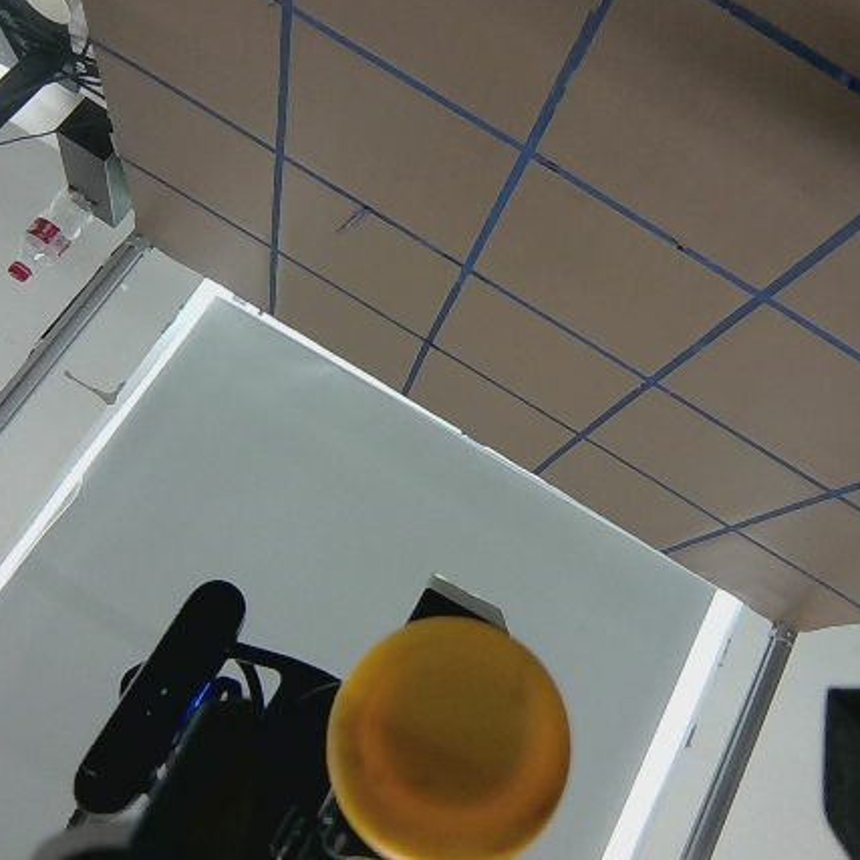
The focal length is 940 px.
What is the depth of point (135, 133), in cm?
114.7
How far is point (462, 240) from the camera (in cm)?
98.2
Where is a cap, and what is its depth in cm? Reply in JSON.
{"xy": [448, 738], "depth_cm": 15.4}
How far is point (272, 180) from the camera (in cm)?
107.4
